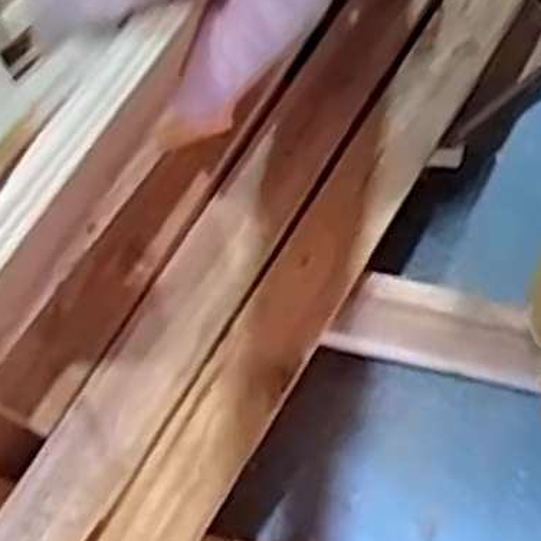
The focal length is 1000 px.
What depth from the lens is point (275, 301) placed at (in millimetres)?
494

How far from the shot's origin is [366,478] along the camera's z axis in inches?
20.44

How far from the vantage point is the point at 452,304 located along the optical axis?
51.8cm

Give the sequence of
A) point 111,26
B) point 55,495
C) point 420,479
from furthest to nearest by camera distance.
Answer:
point 420,479 > point 55,495 > point 111,26

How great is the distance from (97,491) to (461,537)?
18.6cm

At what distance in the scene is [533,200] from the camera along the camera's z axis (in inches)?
22.70

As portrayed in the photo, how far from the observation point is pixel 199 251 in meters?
0.500

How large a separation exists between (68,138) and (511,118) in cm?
37.5

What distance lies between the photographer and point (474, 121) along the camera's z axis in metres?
0.580

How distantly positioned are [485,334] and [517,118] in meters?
0.153

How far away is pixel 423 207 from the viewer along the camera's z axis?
0.566 meters

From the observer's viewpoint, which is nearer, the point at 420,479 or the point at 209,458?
the point at 209,458

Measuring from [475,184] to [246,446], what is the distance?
0.702 feet

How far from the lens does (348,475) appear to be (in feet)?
1.712

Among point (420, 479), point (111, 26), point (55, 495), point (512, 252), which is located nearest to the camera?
point (111, 26)

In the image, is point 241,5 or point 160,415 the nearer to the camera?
point 241,5

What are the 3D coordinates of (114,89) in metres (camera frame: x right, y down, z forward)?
(-0.044, -0.051, 0.287)

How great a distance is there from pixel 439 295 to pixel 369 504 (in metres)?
0.114

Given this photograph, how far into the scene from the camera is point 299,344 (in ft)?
1.598

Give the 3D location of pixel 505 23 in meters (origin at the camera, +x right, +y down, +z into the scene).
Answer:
(0.136, -0.142, 0.571)

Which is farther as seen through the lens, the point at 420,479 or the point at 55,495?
the point at 420,479

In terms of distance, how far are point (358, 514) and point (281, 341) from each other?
0.102 metres

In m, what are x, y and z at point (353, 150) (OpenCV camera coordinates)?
(0.044, -0.063, 0.528)
